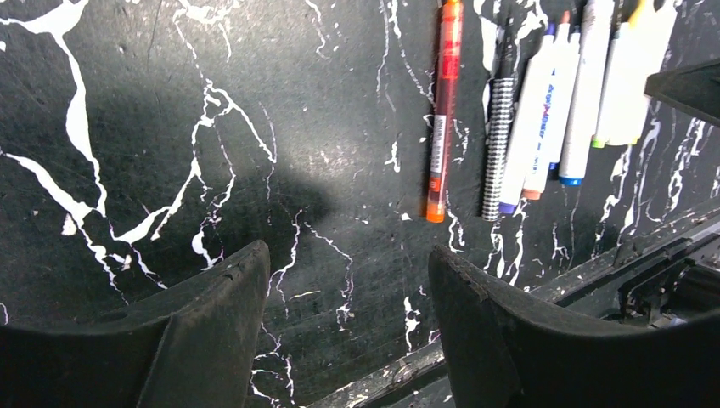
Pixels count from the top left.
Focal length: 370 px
Input: Which way should the end effector shift to line up with the thin dark red pen at (451, 25), left or right?
Output: right
Input: Along the approach vector, what's the offset from the TCP to the white pen at (596, 55), in cm? Just the number.
Output: 13.8
Input: the depth at the thin dark red pen at (451, 25), in cm? Just the number.
Output: 17.6
Input: For alignment with the white pen at (596, 55), what lateral step should the arm take, in cm?
Output: right: 15.5
